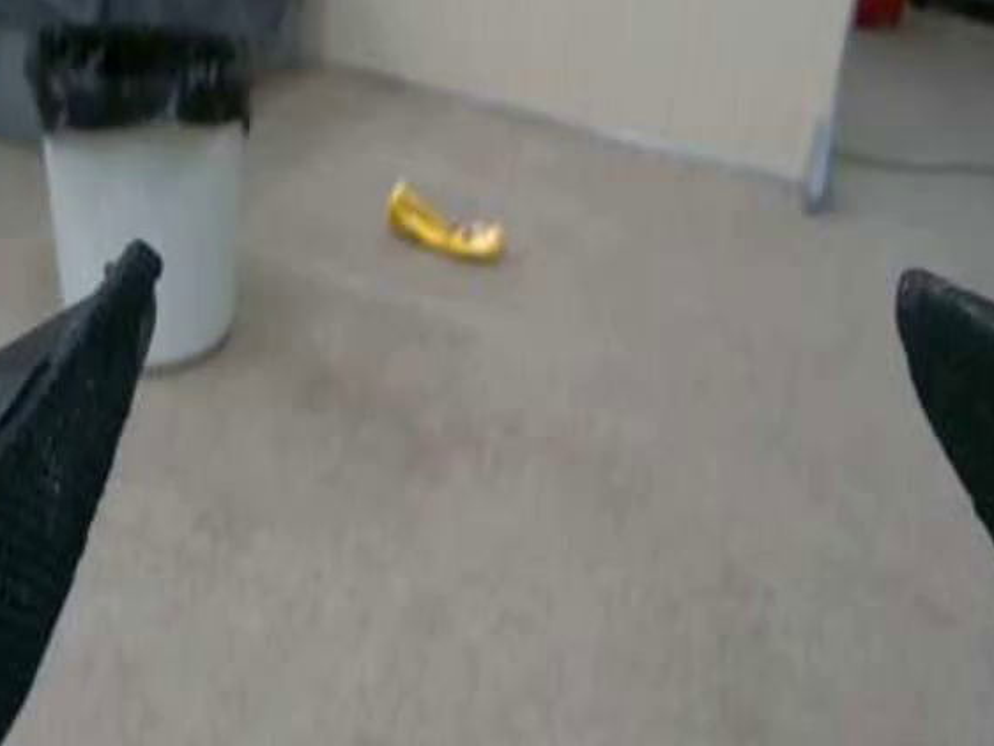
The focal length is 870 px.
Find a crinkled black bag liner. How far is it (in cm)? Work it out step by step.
Location: (105, 85)
Edge pixels: (30, 79), (248, 79)
Apparent size = 248 − 30 = 218 px
True size ≈ 21.9 cm
Distance = focal length × true size ÷ apparent size = 870 × 21.9 ÷ 218 = 87.4 cm
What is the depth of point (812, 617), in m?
0.81
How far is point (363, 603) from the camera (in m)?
0.76
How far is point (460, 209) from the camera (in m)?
1.48
